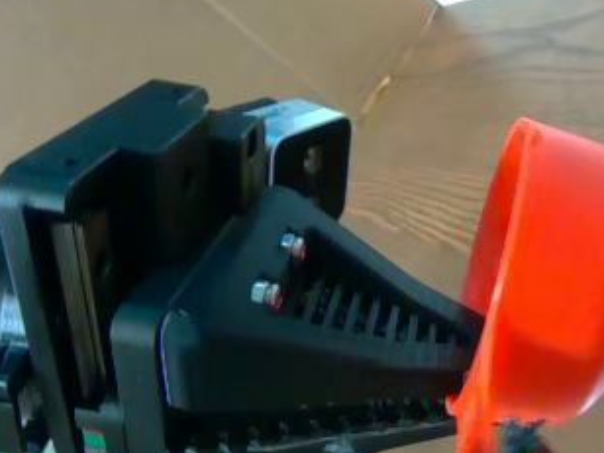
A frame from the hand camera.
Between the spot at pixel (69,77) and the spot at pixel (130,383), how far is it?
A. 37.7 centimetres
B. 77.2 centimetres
B

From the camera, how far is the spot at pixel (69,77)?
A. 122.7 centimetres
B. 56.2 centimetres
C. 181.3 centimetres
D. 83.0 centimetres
D

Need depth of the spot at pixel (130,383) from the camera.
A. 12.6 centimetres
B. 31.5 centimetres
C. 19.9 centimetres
A

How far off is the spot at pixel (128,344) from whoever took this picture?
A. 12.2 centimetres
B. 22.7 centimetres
A

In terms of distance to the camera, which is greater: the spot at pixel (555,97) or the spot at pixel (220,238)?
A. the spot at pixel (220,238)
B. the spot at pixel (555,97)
B

